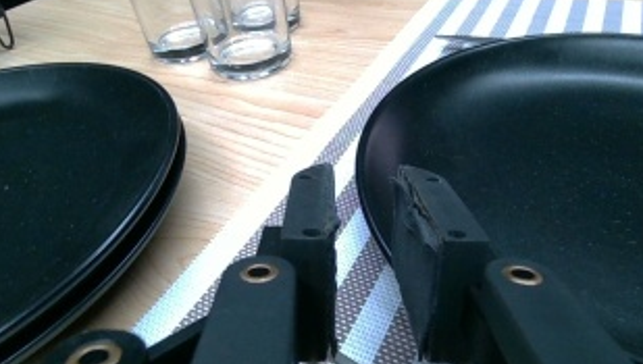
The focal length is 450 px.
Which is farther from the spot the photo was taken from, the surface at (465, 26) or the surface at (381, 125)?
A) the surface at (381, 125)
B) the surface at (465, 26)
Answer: B
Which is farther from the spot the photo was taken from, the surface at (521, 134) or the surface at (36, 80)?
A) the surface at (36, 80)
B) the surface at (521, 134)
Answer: A
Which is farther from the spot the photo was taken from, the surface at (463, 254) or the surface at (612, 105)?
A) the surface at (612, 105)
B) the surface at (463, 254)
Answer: A
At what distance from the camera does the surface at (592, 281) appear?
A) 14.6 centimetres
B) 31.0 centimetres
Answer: A
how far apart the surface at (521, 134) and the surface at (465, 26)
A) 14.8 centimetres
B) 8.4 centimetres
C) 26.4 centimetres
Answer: A
